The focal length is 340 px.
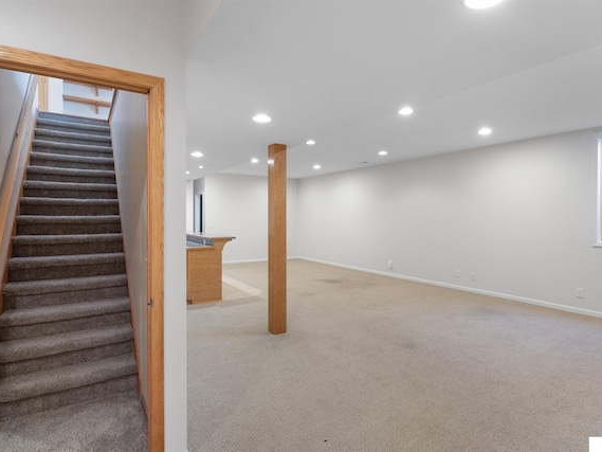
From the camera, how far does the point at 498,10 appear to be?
139cm

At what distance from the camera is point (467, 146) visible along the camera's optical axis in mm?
5396

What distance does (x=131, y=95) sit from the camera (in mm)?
2932

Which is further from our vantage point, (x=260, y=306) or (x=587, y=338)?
(x=260, y=306)

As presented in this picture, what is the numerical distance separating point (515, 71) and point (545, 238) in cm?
367

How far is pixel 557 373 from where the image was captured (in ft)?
8.98

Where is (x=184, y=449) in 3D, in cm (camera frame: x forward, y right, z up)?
(181, -62, -119)

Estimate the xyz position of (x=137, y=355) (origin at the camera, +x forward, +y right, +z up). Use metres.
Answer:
(2.56, -1.23, -0.97)

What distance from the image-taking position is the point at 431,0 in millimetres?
1347

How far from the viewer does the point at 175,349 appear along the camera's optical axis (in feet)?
5.88

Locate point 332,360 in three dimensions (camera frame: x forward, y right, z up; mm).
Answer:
(3008, 287, -1201)

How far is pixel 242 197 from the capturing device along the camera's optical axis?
925 centimetres

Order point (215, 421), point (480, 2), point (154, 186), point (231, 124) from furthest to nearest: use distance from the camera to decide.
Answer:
point (231, 124)
point (215, 421)
point (154, 186)
point (480, 2)

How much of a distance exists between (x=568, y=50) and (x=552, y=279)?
3980 mm

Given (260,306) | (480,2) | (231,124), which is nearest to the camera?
(480,2)

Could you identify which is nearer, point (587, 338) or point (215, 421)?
point (215, 421)

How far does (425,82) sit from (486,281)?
4.38 m

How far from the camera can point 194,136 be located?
390 centimetres

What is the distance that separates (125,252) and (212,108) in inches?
61.1

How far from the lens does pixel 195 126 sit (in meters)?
3.44

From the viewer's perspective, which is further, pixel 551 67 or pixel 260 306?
pixel 260 306

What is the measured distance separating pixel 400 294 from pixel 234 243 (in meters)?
4.96

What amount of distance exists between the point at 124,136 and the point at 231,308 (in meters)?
2.58
